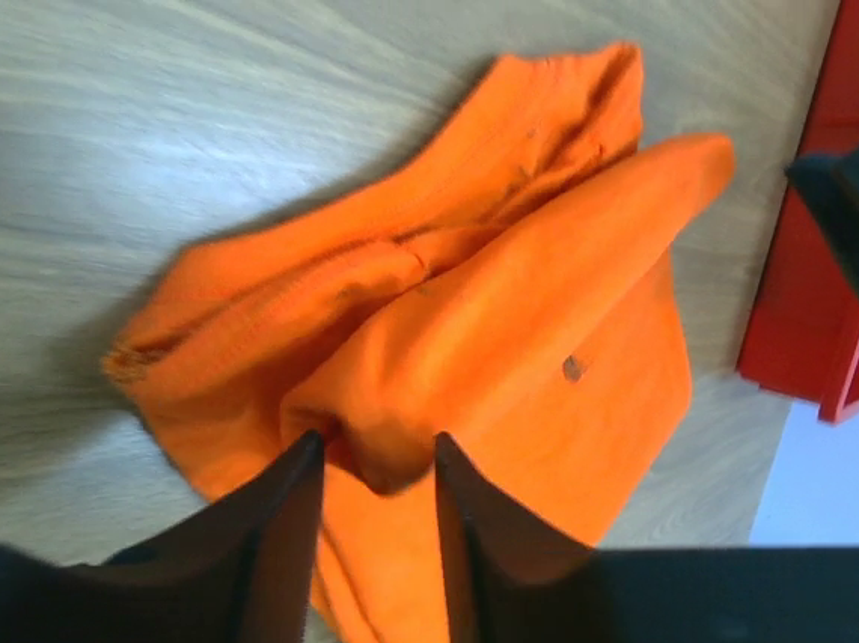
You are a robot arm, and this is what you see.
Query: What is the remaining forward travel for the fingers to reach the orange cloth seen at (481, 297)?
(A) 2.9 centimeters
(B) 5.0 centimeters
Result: B
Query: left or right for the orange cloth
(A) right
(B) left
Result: A
